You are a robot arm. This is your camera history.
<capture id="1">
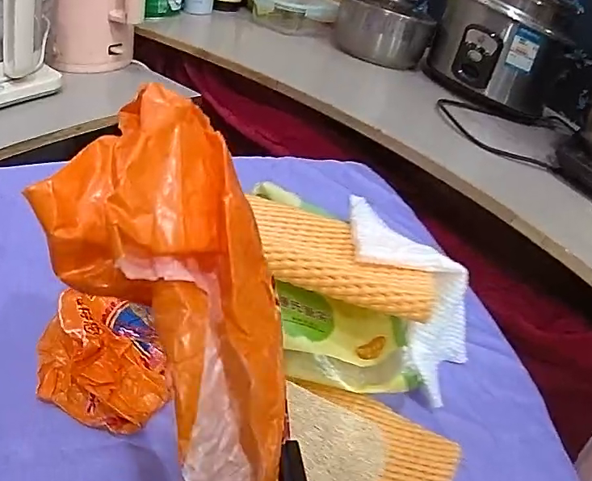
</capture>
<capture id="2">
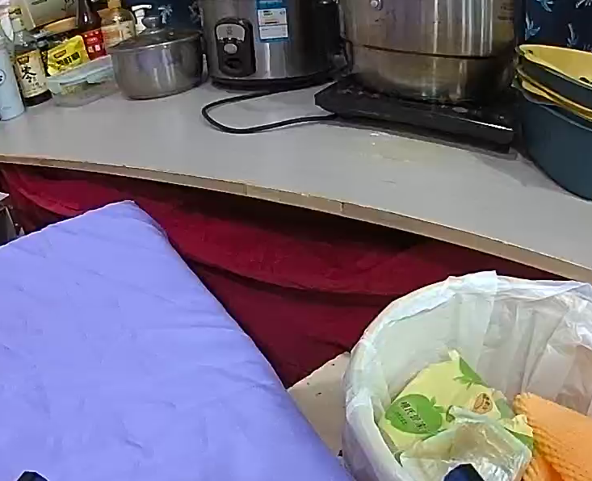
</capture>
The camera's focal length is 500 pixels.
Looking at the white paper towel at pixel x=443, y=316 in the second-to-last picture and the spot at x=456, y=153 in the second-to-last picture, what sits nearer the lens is the white paper towel at pixel x=443, y=316 in the second-to-last picture.
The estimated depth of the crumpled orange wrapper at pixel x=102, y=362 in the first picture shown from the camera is 25.7 cm.
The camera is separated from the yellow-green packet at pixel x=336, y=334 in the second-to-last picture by 29.2 cm.
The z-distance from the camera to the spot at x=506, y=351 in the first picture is 39.0 cm.
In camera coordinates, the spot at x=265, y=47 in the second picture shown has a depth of 80.4 cm.
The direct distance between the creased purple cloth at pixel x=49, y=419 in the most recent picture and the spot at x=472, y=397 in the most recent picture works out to 31.4 cm.
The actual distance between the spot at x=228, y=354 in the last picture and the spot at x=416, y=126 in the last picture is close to 41.9 cm.
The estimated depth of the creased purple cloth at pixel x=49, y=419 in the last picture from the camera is 31.9 cm.
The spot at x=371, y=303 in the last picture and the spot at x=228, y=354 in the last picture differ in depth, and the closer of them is the spot at x=228, y=354 in the last picture.
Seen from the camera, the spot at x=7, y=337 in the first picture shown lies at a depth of 27.4 cm.
